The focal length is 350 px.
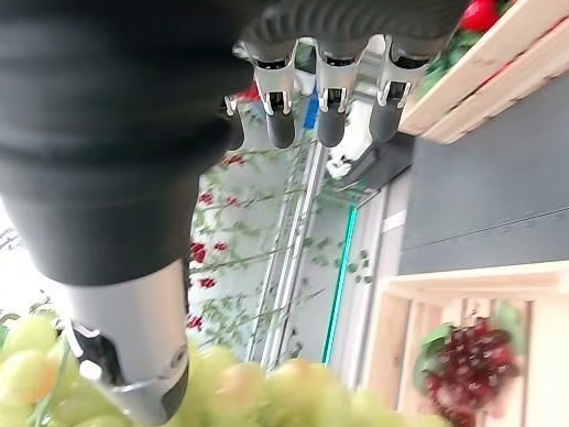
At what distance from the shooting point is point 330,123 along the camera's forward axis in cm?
20.0

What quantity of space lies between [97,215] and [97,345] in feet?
0.10

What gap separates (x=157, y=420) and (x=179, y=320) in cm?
3.3

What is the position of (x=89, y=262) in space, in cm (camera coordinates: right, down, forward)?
(-3.5, 0.9, 6.2)

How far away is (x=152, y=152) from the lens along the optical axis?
0.182 feet

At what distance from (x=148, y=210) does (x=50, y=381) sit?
90 mm

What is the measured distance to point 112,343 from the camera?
7.2 cm

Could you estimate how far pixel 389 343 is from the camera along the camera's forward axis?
0.56m

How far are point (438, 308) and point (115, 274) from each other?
2.027 ft

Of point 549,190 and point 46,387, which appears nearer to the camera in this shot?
point 46,387

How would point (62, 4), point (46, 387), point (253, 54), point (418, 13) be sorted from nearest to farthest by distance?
point (62, 4) < point (418, 13) < point (46, 387) < point (253, 54)

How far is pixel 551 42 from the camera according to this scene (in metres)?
0.49

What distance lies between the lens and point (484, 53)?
548mm

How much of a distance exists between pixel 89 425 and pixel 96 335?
0.06 meters

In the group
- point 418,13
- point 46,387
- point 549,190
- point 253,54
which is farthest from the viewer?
point 549,190

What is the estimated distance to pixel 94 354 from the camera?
0.07 meters

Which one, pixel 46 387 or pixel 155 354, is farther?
pixel 46 387

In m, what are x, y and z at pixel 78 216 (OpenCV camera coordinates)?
(-0.033, 0.001, 0.057)

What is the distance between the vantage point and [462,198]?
674 mm

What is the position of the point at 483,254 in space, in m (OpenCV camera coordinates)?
(0.321, 0.067, 0.558)

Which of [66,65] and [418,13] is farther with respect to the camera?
[418,13]

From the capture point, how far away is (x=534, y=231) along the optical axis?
48.1cm
